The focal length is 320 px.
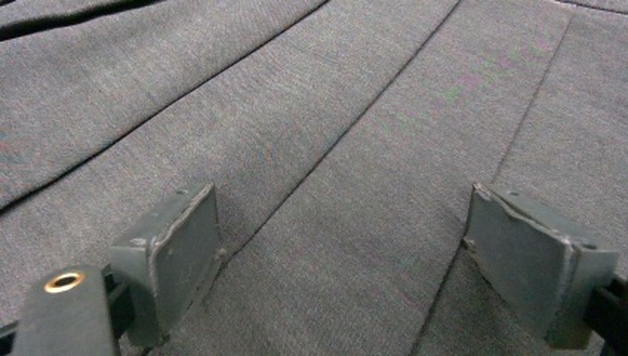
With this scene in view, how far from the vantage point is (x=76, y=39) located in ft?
0.459

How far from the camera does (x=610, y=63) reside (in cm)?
13.8

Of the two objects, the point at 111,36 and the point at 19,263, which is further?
the point at 111,36

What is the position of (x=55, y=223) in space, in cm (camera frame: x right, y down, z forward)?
(-7.7, 1.4, 9.5)

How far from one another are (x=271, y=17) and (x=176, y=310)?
140 millimetres

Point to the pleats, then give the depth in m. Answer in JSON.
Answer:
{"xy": [319, 149], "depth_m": 0.120}

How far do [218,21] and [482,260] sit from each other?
15.0cm

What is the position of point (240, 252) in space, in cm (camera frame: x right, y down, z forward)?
(-2.2, 2.3, 9.8)

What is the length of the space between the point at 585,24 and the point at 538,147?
84 millimetres

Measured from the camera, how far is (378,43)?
14.9 centimetres

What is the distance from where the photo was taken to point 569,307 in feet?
0.192

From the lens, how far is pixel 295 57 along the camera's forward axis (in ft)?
0.478

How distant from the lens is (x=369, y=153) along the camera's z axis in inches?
4.65

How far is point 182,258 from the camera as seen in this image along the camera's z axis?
0.225ft

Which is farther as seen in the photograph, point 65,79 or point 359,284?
point 65,79

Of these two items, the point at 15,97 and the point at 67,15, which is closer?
the point at 15,97

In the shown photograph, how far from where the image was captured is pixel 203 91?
13.6 centimetres

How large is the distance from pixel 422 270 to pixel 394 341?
22mm
